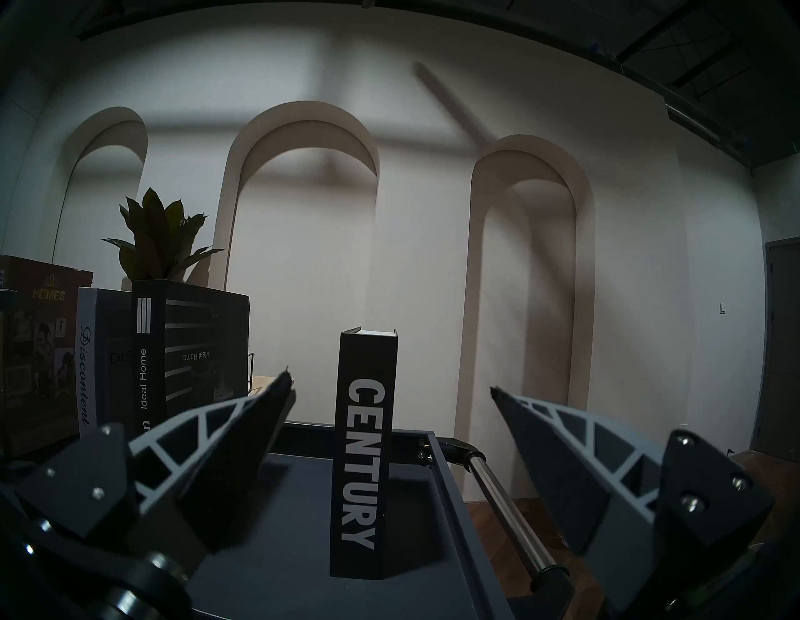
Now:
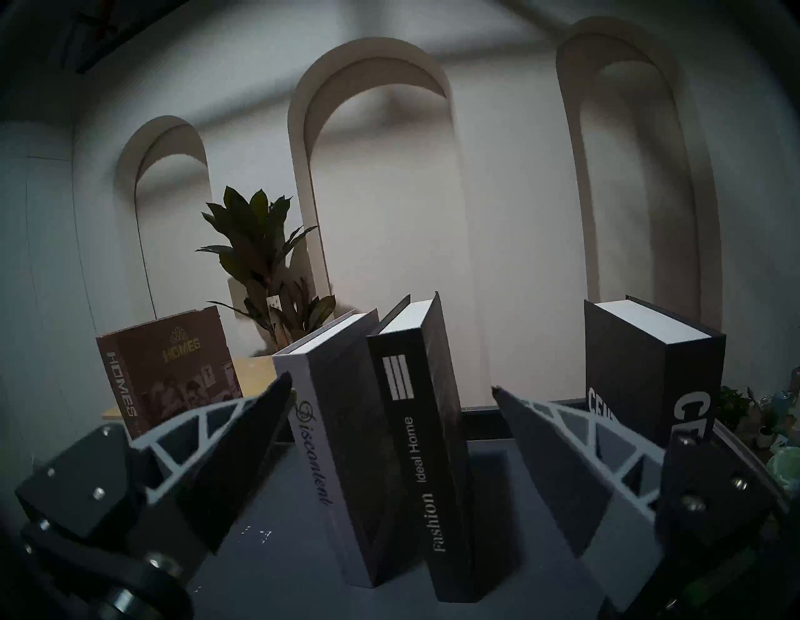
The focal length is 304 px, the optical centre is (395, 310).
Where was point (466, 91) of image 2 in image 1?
[392, 173]
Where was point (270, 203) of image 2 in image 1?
[188, 216]
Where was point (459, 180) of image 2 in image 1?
[370, 247]
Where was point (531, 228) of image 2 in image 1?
[419, 302]
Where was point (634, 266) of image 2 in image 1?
[507, 354]
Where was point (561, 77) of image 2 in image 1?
[477, 183]
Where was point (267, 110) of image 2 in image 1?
[215, 134]
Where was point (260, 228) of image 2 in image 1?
[168, 236]
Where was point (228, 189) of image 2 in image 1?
[150, 191]
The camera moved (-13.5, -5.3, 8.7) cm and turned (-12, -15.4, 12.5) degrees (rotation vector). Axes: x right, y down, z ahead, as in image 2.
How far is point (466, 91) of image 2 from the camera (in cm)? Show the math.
Same point in image 1: (392, 173)
Lens distortion: too large to triangulate
Estimated depth ~ 126.1 cm
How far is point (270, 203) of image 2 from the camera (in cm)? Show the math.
Same point in image 1: (188, 216)
Lens distortion: too large to triangulate
Estimated depth ~ 145.9 cm
